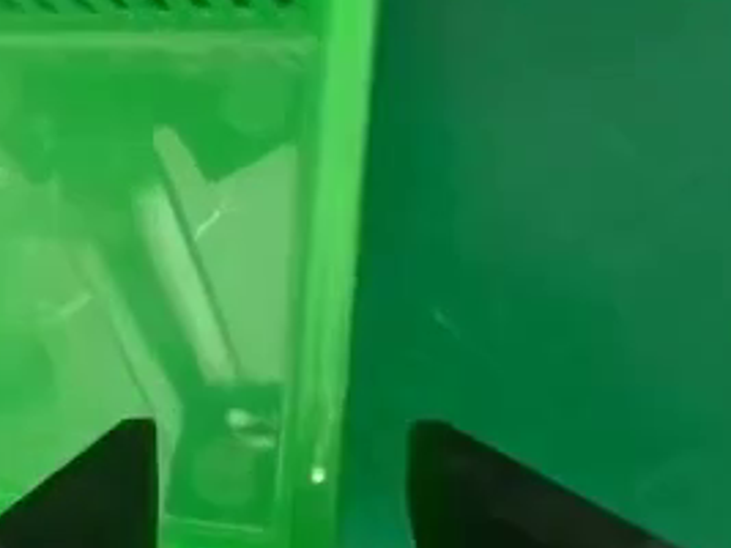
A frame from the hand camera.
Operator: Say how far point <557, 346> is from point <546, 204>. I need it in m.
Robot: 0.021
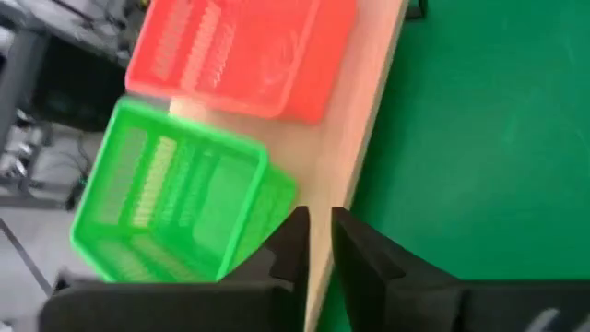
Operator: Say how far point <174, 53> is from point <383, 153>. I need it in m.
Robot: 0.181
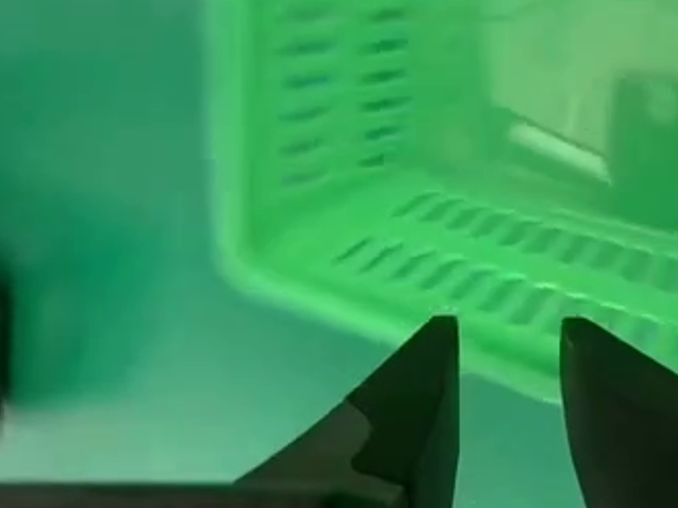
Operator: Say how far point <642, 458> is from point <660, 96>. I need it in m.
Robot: 0.089
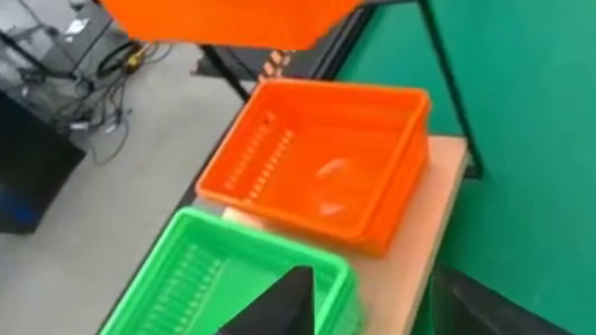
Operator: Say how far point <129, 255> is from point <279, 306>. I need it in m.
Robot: 1.922
